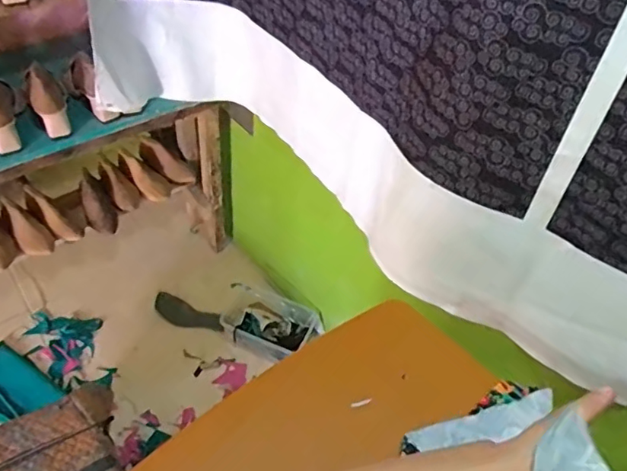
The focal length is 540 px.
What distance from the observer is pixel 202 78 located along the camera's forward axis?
1210 millimetres

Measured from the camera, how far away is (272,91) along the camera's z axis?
122.6cm

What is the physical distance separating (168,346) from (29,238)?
0.454m

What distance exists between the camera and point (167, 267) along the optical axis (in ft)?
5.434

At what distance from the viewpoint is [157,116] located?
3.931 feet

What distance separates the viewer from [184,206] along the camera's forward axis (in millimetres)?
1640

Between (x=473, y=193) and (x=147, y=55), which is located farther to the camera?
(x=147, y=55)

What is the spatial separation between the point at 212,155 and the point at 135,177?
255 millimetres

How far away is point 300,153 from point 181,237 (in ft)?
2.332

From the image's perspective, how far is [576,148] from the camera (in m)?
0.637

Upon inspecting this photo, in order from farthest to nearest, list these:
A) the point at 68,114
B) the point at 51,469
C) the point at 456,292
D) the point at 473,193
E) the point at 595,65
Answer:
the point at 68,114, the point at 51,469, the point at 456,292, the point at 473,193, the point at 595,65

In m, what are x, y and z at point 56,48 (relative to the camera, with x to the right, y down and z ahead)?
(-0.674, -0.490, 1.395)

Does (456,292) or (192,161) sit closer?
(456,292)

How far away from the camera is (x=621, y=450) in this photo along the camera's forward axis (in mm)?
826

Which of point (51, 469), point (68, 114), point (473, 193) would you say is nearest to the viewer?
point (473, 193)

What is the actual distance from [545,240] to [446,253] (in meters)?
0.154

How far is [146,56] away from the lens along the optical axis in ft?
3.720

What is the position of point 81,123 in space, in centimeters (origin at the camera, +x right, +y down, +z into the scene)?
(-49.2, -23.8, 113.5)

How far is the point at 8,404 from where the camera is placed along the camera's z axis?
4.357ft

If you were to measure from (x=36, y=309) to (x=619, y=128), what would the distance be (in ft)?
4.782

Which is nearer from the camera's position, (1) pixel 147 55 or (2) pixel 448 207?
(2) pixel 448 207

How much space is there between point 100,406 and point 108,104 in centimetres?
62.0

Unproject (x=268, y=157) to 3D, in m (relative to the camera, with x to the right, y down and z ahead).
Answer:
(-0.121, -0.211, 1.465)
